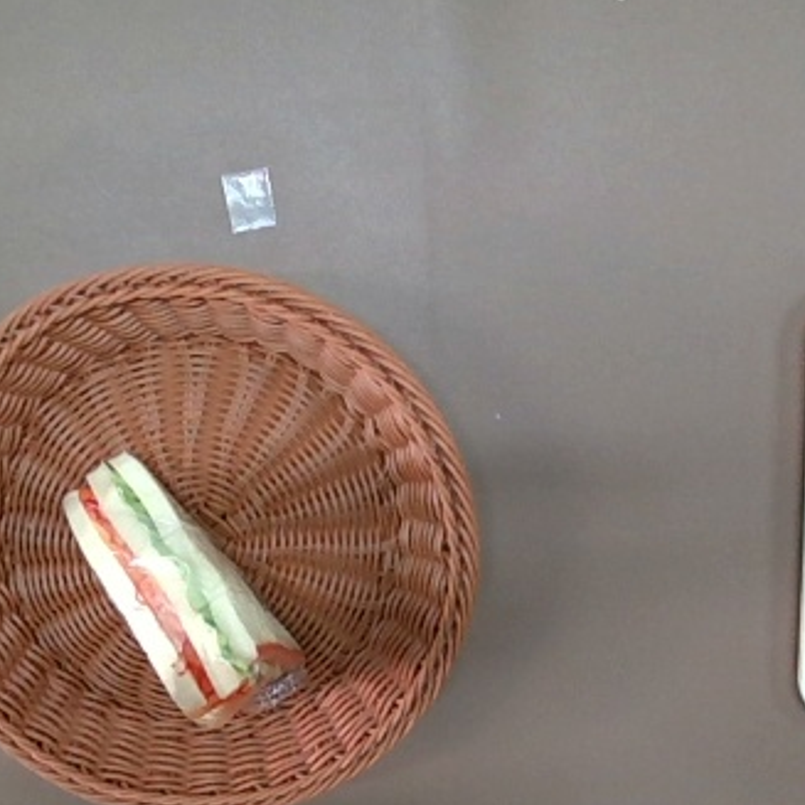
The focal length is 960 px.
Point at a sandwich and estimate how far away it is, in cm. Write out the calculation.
Location: (220, 651)
Edge pixels: (130, 631), (222, 557)
Span in the image = sqrt((222 - 130)^2 + (631 - 557)^2) = 118 px
Physical span ≈ 5.6 cm
Distance = focal length * physical span / span in the image = 960 * 5.6 / 118 = 45.6 cm
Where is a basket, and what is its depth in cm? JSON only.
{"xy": [269, 409], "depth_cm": 51.2}
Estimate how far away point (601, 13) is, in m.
0.49
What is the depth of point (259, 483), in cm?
51.9
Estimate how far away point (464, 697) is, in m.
0.57
